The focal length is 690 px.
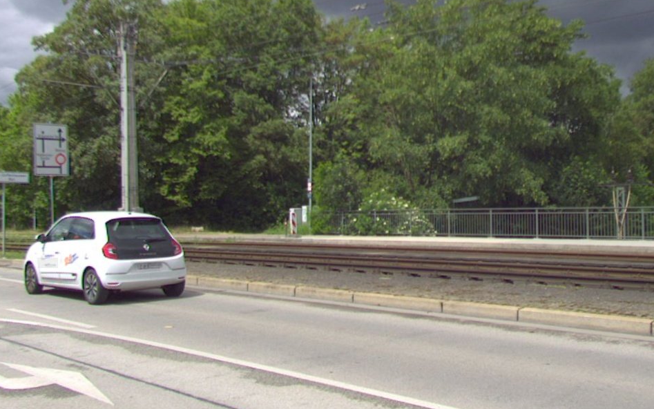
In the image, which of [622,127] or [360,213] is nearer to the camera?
[360,213]

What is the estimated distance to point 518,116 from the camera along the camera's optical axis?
32049 millimetres

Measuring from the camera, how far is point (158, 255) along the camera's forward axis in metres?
11.1

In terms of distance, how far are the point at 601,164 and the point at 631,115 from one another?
26.5ft

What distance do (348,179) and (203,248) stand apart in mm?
21964

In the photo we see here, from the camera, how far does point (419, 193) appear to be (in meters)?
39.3

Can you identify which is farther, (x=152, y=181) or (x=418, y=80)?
(x=152, y=181)

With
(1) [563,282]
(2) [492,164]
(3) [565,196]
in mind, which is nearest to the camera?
(1) [563,282]

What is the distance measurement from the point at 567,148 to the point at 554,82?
494 cm

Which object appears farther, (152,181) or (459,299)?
(152,181)

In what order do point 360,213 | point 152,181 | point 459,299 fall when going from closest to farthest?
1. point 459,299
2. point 360,213
3. point 152,181

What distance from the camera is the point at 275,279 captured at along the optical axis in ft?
46.5

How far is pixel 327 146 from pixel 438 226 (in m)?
17.0

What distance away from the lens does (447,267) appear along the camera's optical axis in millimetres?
15211

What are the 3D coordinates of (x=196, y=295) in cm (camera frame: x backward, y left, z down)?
(-1196, 219, 150)

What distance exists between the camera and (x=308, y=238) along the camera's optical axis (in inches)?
1402

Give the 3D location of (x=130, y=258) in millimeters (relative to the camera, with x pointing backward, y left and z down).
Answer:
(-10910, 2980, 800)

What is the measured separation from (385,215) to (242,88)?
20.0 m

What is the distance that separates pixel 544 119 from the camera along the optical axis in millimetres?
34941

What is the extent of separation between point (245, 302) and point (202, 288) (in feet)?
2.79

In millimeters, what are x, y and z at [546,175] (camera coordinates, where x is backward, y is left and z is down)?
(-37225, -12199, -1590)

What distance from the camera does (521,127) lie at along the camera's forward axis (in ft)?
110

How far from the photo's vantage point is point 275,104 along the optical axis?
4771 centimetres
